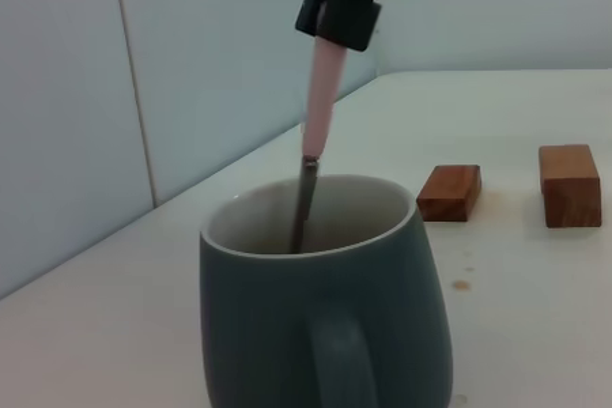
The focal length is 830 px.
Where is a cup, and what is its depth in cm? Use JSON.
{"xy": [328, 343], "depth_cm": 24.2}
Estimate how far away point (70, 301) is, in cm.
45.7
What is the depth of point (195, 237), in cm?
52.1
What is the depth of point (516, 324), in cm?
37.2
